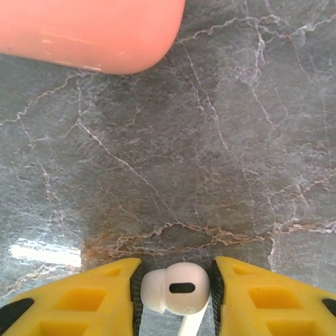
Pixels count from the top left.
- Would you say the point at (248, 61) sits under 2 in away from the camera? Write 1 for yes and 0 for no.
- 0
- how far is the white earbud at pixel (175, 287) from the point at (256, 61) in real life
Roughly is fine.
- ~3 in
- i need the depth for the white earbud at pixel (175, 287)
Roughly is fine.
- ~3 in
- How far is the point at (286, 74) away from the point at (81, 111)? Roughly is fine.
- ~2 in
- how far is it the point at (149, 148) to the point at (318, 75)
Roughly is fine.
- ~2 in
- I need to know if the point at (318, 75) is closer than 6 in to the camera. Write 1 for yes and 0 for no.
- 1
- Checking: how far is the point at (129, 141) from my camera right now? Roughly is fine.
- ~3 in
